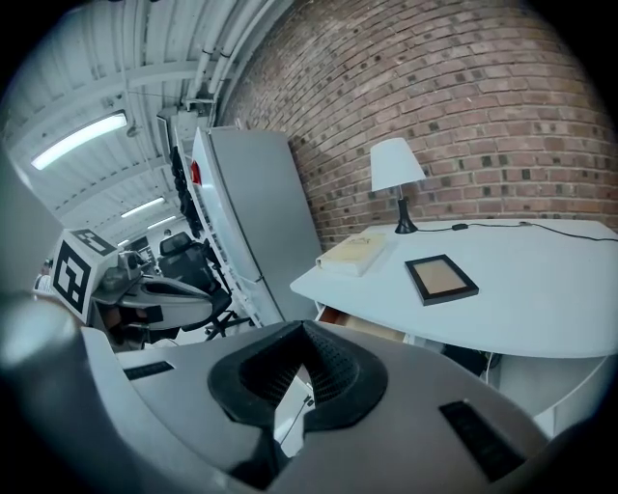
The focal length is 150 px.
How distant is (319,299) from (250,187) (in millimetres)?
662

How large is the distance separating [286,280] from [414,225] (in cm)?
75.2

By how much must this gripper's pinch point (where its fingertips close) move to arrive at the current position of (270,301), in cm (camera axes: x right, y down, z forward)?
(-20.5, 25.9, 69.6)

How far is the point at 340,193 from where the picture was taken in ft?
2.773

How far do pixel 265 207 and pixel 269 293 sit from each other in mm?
485

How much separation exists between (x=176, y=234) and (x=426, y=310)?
6.099ft

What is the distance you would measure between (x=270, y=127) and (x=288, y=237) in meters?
0.937

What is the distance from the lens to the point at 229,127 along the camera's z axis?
1032 millimetres

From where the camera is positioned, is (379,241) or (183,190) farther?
(183,190)

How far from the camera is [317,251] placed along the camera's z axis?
1047 millimetres

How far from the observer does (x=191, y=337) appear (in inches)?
56.81

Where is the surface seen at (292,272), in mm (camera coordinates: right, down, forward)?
(-96, 155, 897)

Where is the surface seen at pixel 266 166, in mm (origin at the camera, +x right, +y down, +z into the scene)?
(-241, -473, 765)

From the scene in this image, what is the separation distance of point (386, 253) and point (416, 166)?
0.332 m

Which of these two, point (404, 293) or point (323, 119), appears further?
point (323, 119)

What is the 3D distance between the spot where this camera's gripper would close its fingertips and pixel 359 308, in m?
0.213

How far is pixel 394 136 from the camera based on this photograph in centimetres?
50.8

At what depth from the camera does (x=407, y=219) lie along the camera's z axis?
52.8 centimetres

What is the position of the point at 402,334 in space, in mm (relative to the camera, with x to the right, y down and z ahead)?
(287, 263, 359)

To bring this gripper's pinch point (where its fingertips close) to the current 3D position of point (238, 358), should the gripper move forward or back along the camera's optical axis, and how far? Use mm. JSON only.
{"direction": "back", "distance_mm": 55}

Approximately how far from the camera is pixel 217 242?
105.2 cm

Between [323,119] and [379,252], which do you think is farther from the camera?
[323,119]

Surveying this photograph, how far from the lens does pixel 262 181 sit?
754 mm

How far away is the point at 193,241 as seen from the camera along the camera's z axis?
4.336 feet

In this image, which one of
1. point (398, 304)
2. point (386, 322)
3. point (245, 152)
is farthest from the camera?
point (245, 152)

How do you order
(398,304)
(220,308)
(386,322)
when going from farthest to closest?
(220,308), (398,304), (386,322)

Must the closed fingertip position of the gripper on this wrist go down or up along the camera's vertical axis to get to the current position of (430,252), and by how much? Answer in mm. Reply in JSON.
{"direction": "up", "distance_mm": 40}
